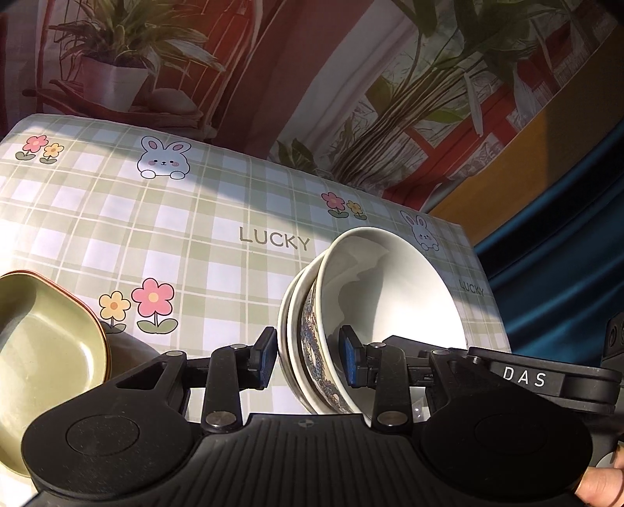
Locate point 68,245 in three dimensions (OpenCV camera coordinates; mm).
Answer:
(-221, -15, 202)

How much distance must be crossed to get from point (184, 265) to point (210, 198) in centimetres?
9.4

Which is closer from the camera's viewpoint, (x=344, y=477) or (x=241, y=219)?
(x=344, y=477)

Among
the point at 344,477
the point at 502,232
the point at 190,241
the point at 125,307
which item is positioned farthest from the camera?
the point at 502,232

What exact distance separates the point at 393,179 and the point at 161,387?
1.893 ft

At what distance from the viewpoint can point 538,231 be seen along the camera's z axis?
0.57m

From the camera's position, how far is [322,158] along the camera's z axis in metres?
0.53

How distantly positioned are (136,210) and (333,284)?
217 millimetres

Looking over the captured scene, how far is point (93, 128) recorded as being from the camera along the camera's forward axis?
0.28m

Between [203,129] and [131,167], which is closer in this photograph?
[131,167]

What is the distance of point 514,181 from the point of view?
1.794 feet

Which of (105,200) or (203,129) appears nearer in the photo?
(105,200)

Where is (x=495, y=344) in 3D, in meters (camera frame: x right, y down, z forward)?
(0.347, 0.152, 0.437)

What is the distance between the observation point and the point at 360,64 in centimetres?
35.6

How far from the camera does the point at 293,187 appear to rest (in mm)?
394

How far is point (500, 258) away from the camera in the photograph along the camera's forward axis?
2.205 ft

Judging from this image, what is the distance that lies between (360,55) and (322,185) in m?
0.21

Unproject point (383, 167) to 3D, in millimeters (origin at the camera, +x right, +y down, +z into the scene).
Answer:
(152, -185, 543)

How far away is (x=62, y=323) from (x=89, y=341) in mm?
34

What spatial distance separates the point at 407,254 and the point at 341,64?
333 millimetres

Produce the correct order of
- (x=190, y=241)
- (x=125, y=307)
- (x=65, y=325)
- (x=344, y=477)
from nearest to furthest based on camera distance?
(x=344, y=477) → (x=65, y=325) → (x=125, y=307) → (x=190, y=241)

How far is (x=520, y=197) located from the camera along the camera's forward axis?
57.8 cm

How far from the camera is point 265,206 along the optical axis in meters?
0.35
